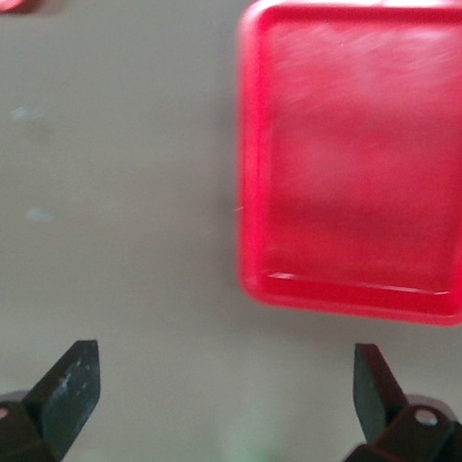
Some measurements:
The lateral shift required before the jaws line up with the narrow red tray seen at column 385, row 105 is 14.1 centimetres right.
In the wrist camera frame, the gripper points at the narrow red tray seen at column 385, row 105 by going up.
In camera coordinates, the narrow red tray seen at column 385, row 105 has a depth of 44.0 centimetres.
